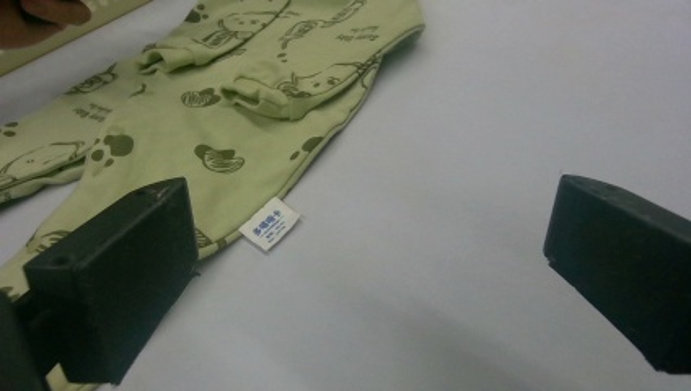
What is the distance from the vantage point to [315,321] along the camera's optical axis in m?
0.142

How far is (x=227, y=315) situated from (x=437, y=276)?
0.296 feet

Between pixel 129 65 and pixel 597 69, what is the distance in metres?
0.376

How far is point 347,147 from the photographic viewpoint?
8.28 inches

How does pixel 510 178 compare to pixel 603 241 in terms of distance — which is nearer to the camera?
pixel 603 241

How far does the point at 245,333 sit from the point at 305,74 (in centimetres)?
18.9

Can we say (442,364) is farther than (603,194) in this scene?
Yes

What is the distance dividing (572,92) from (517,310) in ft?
0.496

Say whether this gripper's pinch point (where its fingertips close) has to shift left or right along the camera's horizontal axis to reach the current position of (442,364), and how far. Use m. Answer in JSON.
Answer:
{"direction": "right", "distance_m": 0.026}

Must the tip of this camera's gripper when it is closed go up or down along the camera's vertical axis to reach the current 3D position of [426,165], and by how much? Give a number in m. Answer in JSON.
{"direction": "up", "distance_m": 0.023}

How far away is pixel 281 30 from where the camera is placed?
329 millimetres

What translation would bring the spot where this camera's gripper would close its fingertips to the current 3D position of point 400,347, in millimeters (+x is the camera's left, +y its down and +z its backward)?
(-12, 50, -18)

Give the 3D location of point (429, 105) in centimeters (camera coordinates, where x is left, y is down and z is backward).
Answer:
(-5.4, -5.7, -22.5)

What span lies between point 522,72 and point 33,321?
264mm

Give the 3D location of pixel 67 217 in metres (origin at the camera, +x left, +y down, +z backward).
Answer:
(0.149, 0.012, -0.189)

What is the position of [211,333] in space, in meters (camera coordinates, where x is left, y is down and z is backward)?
(0.056, 0.057, -0.146)

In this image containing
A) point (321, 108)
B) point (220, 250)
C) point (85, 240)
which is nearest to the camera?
point (85, 240)

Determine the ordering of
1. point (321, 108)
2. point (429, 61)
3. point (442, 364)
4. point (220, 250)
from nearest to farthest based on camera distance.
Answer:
1. point (442, 364)
2. point (220, 250)
3. point (321, 108)
4. point (429, 61)

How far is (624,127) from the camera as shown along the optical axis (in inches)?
7.30

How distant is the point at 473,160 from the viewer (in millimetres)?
188

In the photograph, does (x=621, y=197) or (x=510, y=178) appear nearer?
(x=621, y=197)

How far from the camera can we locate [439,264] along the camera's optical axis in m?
0.150

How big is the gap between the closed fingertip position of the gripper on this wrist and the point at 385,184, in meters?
0.076

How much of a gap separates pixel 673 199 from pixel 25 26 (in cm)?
43.4

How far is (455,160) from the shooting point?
0.623 ft

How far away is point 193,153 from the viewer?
0.214m

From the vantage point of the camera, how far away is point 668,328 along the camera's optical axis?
62 mm
